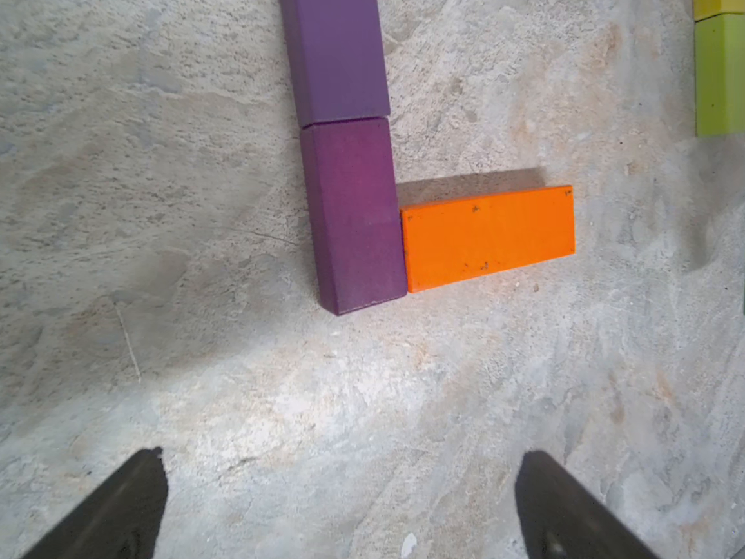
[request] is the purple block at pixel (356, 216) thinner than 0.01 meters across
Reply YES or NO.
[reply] NO
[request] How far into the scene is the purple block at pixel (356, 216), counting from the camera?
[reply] About 14.0 centimeters.
